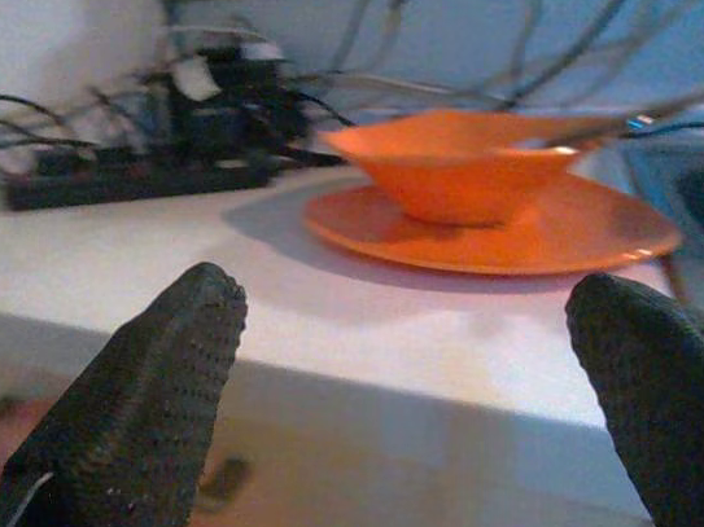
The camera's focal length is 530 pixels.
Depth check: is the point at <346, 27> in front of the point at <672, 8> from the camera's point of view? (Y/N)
N

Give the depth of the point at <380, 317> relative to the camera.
26 cm

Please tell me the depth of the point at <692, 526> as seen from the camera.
6 cm

